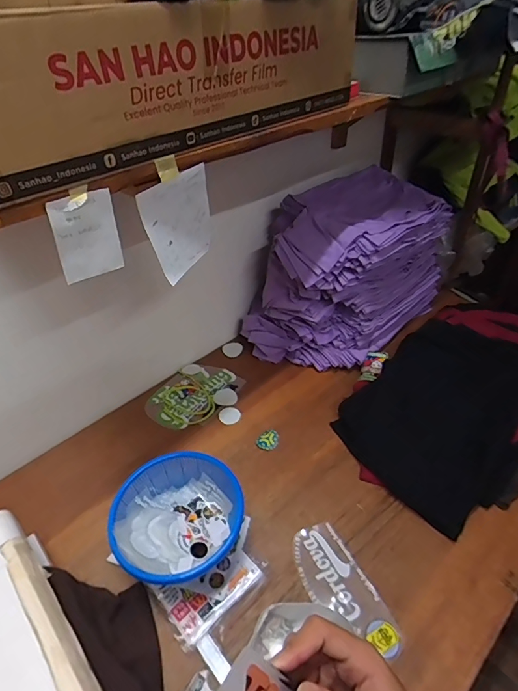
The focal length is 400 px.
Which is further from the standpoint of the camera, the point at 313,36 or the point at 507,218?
the point at 507,218

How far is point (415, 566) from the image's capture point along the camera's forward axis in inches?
29.77

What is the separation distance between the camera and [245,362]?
117.3 centimetres

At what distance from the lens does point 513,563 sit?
0.766 meters

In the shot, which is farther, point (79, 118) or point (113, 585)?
point (113, 585)

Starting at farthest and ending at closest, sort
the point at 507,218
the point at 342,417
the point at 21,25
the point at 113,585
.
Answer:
the point at 507,218
the point at 342,417
the point at 113,585
the point at 21,25

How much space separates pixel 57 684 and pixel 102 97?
707 millimetres

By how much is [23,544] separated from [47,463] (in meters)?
0.362

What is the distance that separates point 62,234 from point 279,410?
69.4 centimetres

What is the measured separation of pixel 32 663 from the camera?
52.3 cm

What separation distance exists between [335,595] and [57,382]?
2.614 ft

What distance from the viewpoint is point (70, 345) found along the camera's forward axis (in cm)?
102.8

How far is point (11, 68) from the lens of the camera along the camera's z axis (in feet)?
1.227

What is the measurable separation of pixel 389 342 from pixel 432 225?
358mm

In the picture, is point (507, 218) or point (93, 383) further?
point (507, 218)

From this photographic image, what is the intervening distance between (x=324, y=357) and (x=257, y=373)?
0.634 ft

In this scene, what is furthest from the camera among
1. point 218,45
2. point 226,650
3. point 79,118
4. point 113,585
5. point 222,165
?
point 222,165

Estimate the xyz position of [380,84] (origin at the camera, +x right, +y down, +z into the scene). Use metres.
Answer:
(0.226, -0.487, 0.753)

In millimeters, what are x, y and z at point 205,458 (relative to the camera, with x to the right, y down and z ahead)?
(-107, 224, 803)

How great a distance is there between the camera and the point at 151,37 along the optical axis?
44.8cm

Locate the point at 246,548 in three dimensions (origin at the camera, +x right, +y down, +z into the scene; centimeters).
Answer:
(-2.3, 39.7, 78.9)

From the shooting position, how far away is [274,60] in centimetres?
57.3

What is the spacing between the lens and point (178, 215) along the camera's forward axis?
58.6 centimetres
